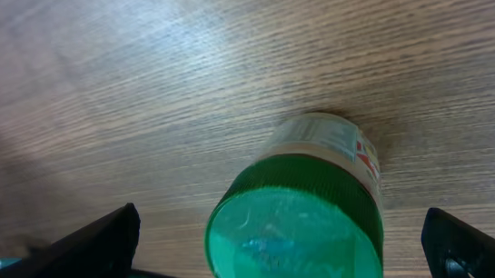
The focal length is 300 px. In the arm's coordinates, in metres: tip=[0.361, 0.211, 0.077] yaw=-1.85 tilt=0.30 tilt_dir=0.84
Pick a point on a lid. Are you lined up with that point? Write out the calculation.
Lid: pixel (294, 227)
Where the gripper would land: (283, 214)
Gap right in the picture ≈ 0.004 m
Gap up in the picture ≈ -0.004 m
Picture right, in the arm's axes = (cos(yaw), sin(yaw)) = (cos(-1.85), sin(-1.85)) = (-0.276, -0.961)
Picture up, in the arm's axes = (-sin(yaw), cos(yaw)) = (0.961, -0.276)
Move = gap right * picture right + gap up * picture up = 0.004 * (-0.276, -0.961) + (-0.004) * (0.961, -0.276) = (-0.005, -0.003) m
New position = tip + move = (0.361, 0.211) + (-0.005, -0.003) = (0.356, 0.208) m
Length of the move = sqrt((-0.005)^2 + (-0.003)^2) = 0.006 m
Lined up (within 0.02 m)? 0.006 < 0.02, so yes
